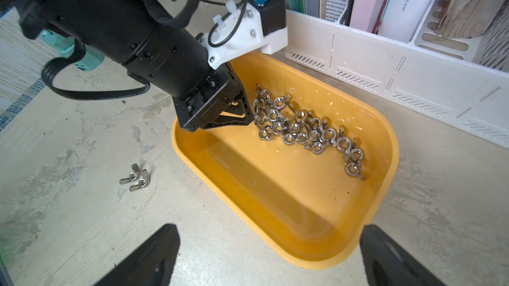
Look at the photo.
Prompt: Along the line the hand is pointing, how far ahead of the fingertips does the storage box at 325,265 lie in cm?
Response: 3.6

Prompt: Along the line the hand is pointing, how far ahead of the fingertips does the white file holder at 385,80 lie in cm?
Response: 18.7

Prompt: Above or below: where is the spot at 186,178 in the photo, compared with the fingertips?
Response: above

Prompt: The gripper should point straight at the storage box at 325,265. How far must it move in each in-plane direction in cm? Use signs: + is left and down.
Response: (-4.7, 8.3)

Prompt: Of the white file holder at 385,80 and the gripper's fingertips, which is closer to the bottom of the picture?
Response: the gripper's fingertips

